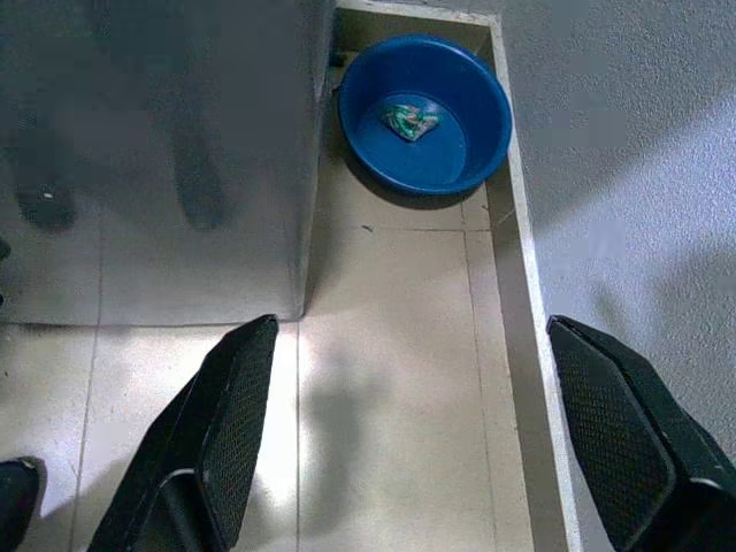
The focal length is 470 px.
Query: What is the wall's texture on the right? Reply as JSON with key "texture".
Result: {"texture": "rough, bumpy"}
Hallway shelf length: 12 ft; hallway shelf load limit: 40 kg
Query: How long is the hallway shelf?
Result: 12 ft
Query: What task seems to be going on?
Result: The gripper seems to be reaching toward a round tub with a small item in it, perhaps to pick something up.
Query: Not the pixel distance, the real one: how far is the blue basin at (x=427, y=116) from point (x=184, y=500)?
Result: That's roughly 84.3 centimetres.
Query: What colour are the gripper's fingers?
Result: Black
